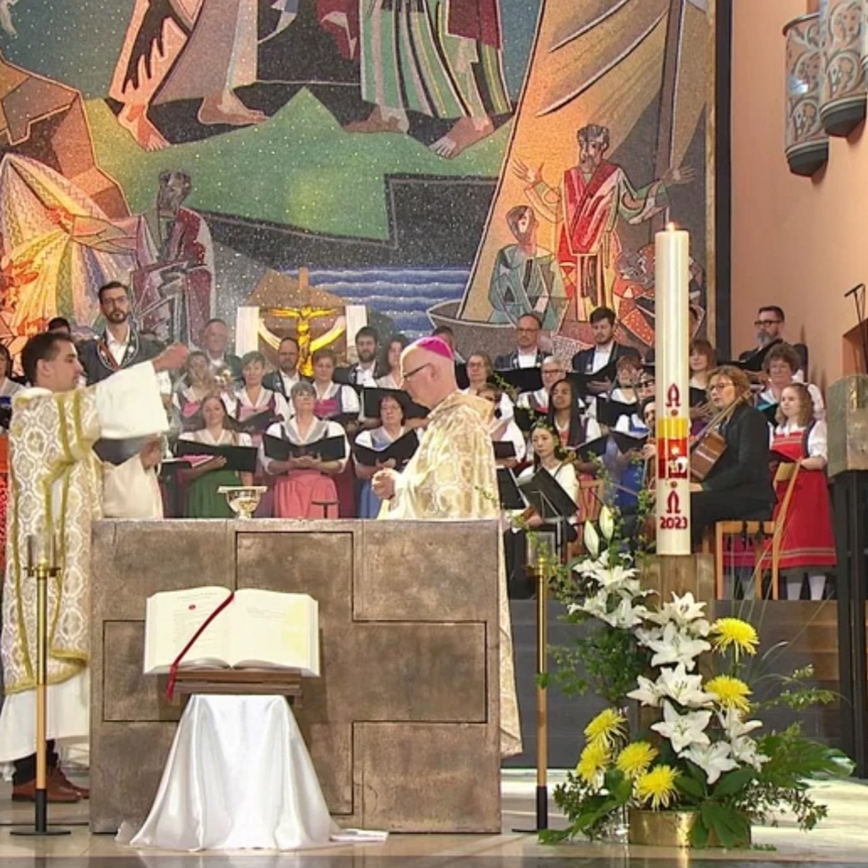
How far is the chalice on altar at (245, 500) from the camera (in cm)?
689.5
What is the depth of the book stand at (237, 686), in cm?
628.1
